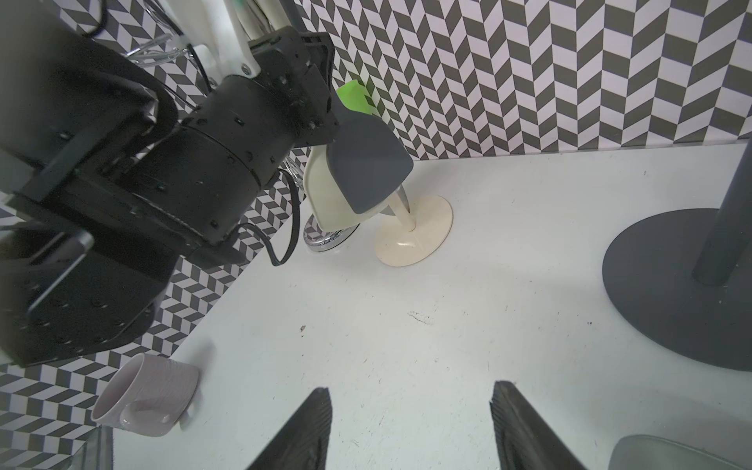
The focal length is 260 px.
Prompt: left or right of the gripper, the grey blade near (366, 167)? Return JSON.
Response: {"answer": "left"}

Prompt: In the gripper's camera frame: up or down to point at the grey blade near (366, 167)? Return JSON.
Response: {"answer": "up"}

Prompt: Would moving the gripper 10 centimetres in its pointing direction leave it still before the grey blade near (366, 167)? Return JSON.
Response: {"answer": true}

